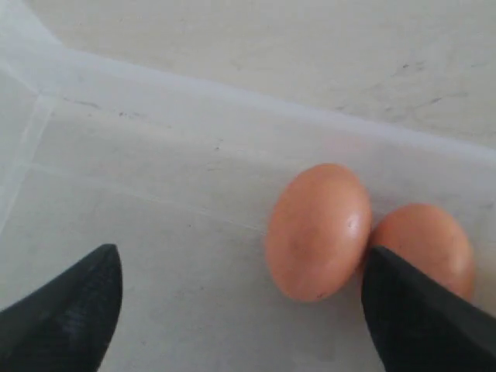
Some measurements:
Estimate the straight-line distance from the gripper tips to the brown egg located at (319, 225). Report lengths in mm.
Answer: 47
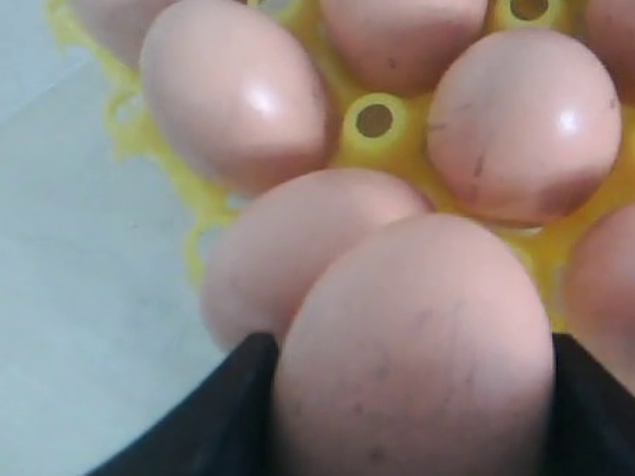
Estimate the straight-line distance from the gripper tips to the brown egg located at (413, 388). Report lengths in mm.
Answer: 34
